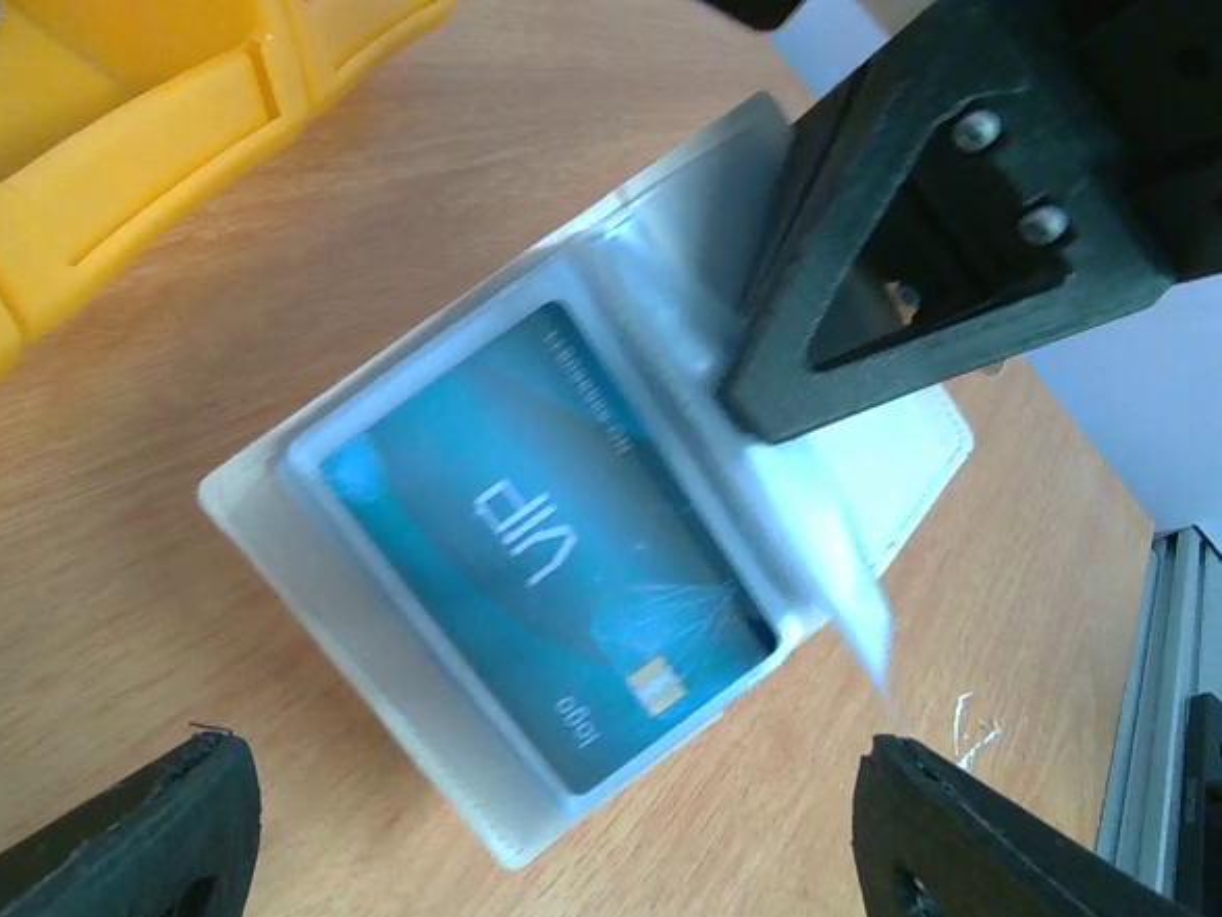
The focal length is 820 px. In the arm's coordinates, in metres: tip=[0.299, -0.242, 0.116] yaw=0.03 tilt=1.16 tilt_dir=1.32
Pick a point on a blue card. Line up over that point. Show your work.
Blue card: pixel (512, 489)
Going straight down, the gripper lands at: (280, 905)
Offset right in the picture ≈ 0.008 m
Offset up in the picture ≈ 0.064 m
Picture right, in the arm's axes = (cos(yaw), sin(yaw)) = (cos(0.03), sin(0.03)) = (1.000, 0.030)
Picture up, in the arm's axes = (-sin(yaw), cos(yaw)) = (-0.030, 1.000)
Move = offset right × picture right + offset up × picture up = 0.008 × (1.000, 0.030) + 0.064 × (-0.030, 1.000) = (0.006, 0.064) m
Goal = tip + move = (0.299, -0.242) + (0.006, 0.064) = (0.305, -0.178) m
Length of the move = √(0.006² + 0.064²) = 0.064 m
Already lined up (within 0.02 m)? 0.064 ≥ 0.02, so no
